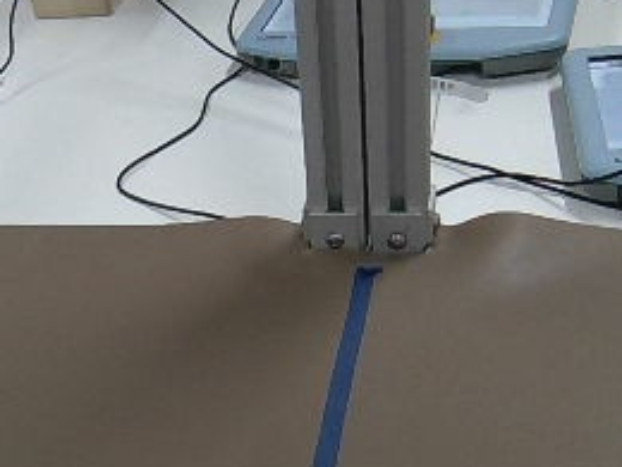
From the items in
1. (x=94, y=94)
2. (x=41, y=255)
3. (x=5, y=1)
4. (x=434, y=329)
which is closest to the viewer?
(x=434, y=329)

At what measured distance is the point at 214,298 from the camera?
1.932 feet

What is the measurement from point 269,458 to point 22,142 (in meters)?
0.61

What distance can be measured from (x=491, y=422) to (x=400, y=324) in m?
0.08

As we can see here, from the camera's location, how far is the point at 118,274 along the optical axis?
0.62 m

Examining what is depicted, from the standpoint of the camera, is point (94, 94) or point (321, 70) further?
point (94, 94)

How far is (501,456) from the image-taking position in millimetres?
475

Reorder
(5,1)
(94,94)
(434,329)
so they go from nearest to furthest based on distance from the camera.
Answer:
(434,329) → (94,94) → (5,1)

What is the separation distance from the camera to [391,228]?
1.960ft

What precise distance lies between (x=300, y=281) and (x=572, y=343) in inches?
5.62

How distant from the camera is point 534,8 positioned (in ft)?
3.49

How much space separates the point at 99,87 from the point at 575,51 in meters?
0.44

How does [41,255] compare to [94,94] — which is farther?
[94,94]

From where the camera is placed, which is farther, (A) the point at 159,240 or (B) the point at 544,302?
(A) the point at 159,240

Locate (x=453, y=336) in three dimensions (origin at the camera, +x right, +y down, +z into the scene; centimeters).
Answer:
(6.8, 5.0, 54.7)

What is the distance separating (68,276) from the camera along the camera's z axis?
2.030 ft

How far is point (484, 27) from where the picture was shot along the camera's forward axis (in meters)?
1.04

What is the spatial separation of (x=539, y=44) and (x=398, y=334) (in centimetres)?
51.5

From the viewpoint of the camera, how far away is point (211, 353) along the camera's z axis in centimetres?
54.9

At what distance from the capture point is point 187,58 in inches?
44.35

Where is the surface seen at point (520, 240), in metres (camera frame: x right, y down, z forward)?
(0.109, 0.005, 0.607)

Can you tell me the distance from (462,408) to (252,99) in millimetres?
582

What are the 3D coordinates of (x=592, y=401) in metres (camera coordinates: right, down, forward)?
(0.122, 0.074, 0.501)
